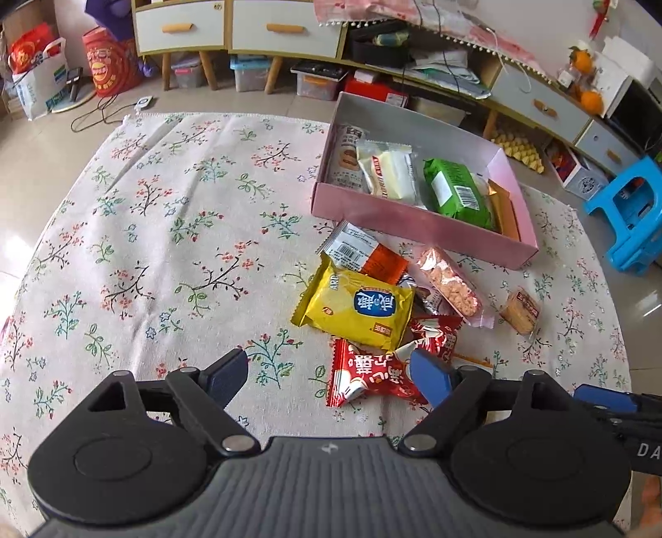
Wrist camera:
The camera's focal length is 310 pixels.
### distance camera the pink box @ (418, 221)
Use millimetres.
Estimated at 282mm.

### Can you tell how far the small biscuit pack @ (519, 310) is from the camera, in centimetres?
Depth: 26.7cm.

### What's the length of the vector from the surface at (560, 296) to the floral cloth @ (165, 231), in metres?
Somewhere around 0.462m.

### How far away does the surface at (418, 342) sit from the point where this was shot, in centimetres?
22.3cm from the camera.

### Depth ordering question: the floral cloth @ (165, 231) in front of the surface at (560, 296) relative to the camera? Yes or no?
yes

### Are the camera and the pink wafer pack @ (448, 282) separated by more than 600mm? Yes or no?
no

